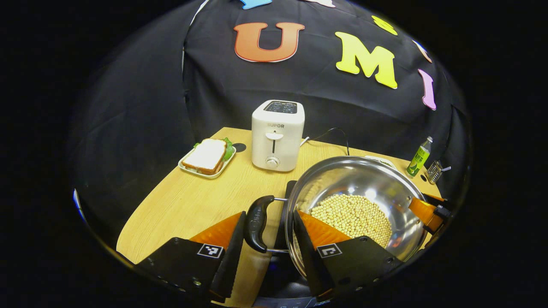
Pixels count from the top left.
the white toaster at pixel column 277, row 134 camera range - 28 centimetres.
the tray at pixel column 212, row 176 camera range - 30 centimetres.
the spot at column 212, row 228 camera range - 10 centimetres.
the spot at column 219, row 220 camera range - 22 centimetres.
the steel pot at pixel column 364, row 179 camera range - 24 centimetres.
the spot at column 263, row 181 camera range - 32 centimetres.
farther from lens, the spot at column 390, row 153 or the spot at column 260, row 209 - The spot at column 390, row 153.
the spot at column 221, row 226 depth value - 11 centimetres.
